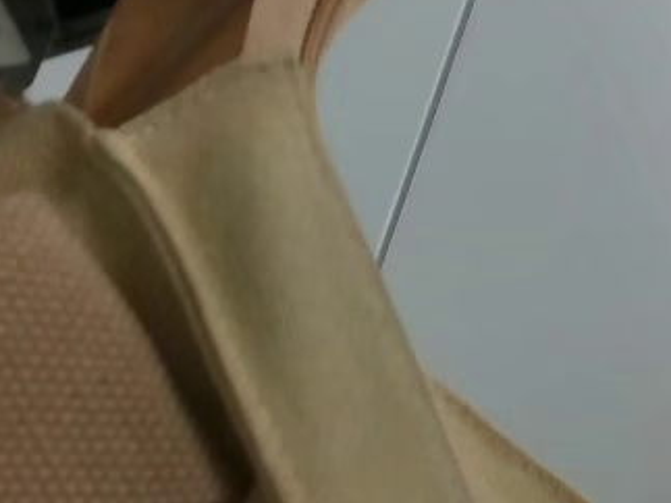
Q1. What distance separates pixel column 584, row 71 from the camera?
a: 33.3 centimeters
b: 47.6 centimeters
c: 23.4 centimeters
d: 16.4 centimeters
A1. b

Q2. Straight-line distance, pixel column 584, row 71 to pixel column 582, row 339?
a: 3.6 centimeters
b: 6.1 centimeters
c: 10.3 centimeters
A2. c

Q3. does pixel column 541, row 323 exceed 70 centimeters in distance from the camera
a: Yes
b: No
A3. b

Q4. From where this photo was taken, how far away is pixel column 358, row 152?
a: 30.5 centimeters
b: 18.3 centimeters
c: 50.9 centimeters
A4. c

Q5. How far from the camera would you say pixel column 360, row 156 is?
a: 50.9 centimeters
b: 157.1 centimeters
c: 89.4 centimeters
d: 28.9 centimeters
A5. a

